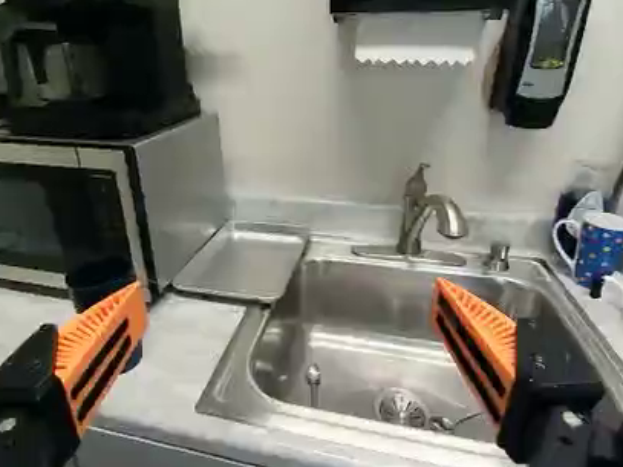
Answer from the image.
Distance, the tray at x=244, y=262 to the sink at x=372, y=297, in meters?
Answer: 0.32 m or so.
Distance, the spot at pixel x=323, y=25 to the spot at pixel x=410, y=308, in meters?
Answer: 0.68 m or so.
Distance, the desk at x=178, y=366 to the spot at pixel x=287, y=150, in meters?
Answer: 0.58 m or so.
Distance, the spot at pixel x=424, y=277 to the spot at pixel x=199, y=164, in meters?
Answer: 0.57 m or so.
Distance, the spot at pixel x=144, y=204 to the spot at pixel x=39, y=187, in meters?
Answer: 0.19 m or so.
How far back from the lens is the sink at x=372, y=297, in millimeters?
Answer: 902 mm from the camera.
